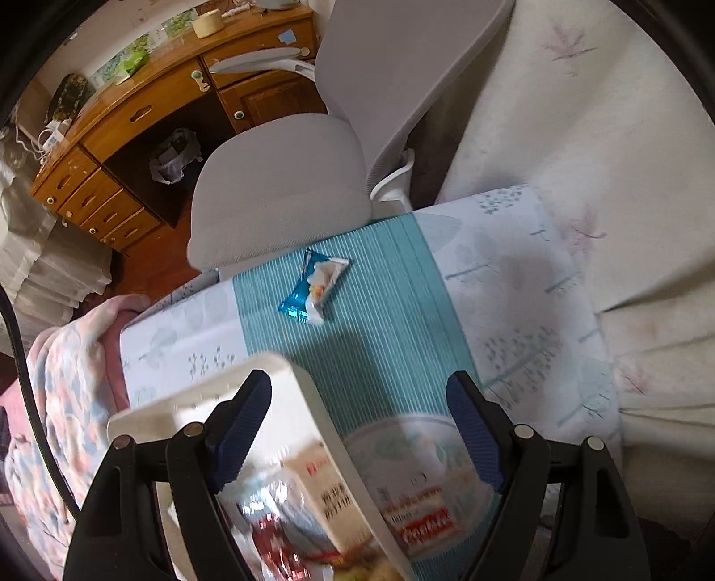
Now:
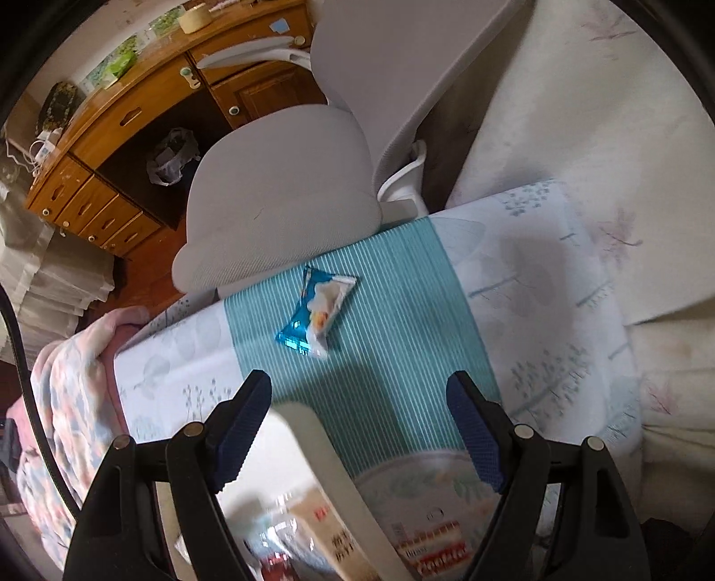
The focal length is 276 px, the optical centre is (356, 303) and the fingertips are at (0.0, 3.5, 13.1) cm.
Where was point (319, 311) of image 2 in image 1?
[318, 284]
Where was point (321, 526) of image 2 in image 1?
[312, 482]
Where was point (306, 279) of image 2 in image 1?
[307, 259]
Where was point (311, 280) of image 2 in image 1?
[311, 260]
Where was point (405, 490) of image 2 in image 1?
[390, 452]
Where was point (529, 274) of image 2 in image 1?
[500, 262]
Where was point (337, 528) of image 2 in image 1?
[327, 485]
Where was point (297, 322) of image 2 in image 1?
[298, 294]
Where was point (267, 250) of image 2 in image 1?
[271, 236]
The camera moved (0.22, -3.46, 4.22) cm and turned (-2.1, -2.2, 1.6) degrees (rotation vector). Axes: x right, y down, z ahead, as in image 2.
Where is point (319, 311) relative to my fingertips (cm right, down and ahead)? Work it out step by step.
Match in image 1: (318, 284)
Lens distortion: small
Corrected for the turn = (318, 284) rotated by (2.1, 2.2, -1.6) degrees = (328, 275)
Parallax in y = 275 - 311 = -36 px
Pixels from centre = 275 - 303 = -28 px
Depth = (focal length * move down - pixels from centre * move ahead) / parallax = (276 * (-3.46) - (-28) * 4.22) / (-36) = (-954.96 - (-118.16)) / (-36) = -836.8 / (-36) = 23.2 cm
Right of the camera = (x - centre x) * depth / focal length = (319 - 356) * 23.2 / 276 = -3.1 cm
Down from the camera = (y - centre y) * depth / focal length = (311 - 303) * 23.2 / 276 = 0.7 cm
Offset = (right, down, depth) - fingertips = (-3.1, 0.7, 23.2) - (0.0, 3.5, 13.1) = (-3.1, -2.8, 10.1) cm
Between the fingers? no
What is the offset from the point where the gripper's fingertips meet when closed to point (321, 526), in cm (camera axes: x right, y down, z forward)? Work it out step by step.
Match in image 1: (312, 482)
Lens distortion: too large to triangulate
Depth ≈ 17.8 cm
Right of the camera ≈ -2.9 cm
Down from the camera ≈ 19.2 cm
Offset = (right, down, depth) - fingertips = (-2.9, 19.2, 17.8) - (0.0, 3.5, 13.1) = (-2.9, 15.7, 4.7) cm
Between the fingers? no
